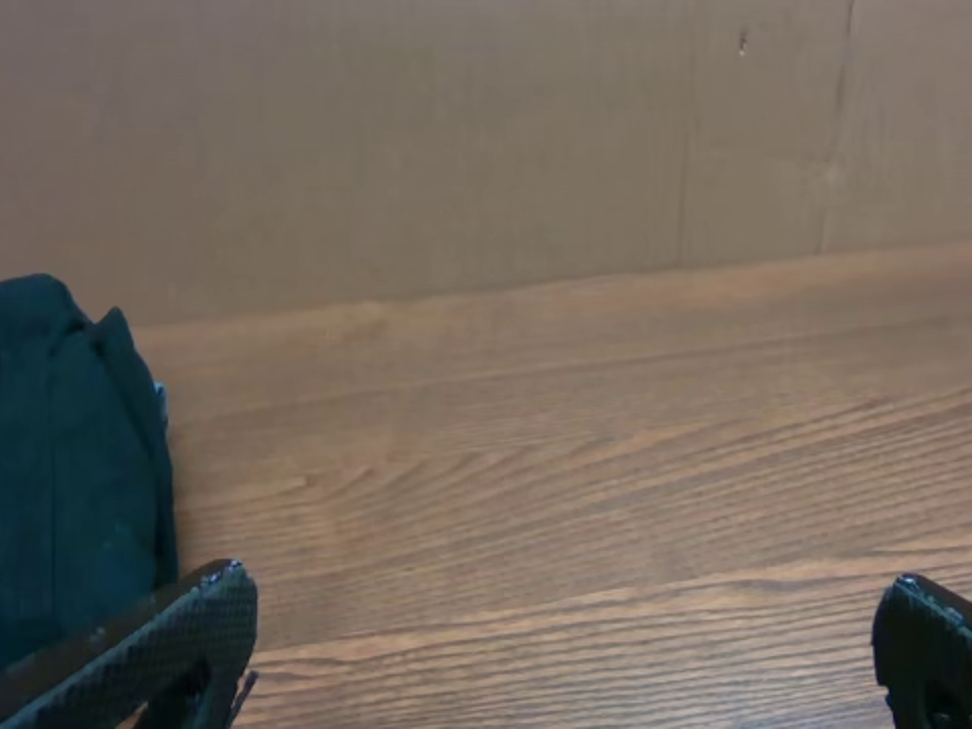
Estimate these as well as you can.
**whats the distance to the black garment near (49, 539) from the gripper fingers
[A] 49.9 cm
[B] 25.4 cm**
[B] 25.4 cm

